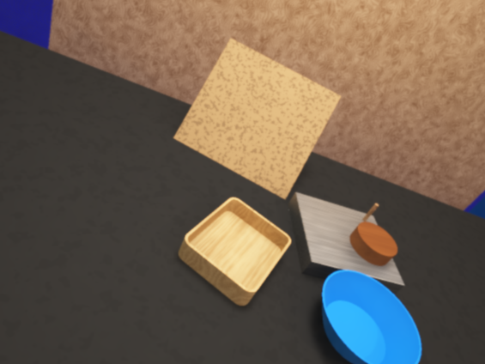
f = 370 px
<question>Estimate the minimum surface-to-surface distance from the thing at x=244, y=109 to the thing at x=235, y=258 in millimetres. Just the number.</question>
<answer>67</answer>
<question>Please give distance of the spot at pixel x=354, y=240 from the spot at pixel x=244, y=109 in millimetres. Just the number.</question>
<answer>190</answer>
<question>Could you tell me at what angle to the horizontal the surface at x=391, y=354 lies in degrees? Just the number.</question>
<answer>57</answer>
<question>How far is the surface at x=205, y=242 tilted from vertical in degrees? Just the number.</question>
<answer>90</answer>
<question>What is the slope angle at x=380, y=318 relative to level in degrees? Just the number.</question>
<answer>57</answer>
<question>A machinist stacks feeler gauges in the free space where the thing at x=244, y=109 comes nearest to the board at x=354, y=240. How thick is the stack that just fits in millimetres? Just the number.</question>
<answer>7</answer>
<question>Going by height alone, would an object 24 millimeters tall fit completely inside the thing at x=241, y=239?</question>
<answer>No.</answer>
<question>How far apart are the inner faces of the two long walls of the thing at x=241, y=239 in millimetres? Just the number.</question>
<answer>67</answer>
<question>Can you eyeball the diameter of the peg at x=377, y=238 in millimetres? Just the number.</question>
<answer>45</answer>
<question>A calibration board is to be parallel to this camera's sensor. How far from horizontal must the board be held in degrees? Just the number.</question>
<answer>55</answer>
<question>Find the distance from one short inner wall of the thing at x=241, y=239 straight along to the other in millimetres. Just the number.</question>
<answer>82</answer>
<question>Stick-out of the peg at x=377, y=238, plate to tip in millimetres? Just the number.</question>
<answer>16</answer>
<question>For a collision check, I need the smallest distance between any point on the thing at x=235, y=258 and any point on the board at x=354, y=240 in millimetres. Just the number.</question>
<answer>18</answer>
